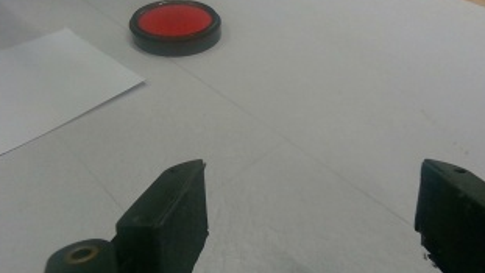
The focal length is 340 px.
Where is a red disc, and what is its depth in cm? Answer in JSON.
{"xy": [178, 19], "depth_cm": 26.2}
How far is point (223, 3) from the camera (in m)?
0.312
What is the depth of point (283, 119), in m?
0.209
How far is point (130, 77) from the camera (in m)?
0.227
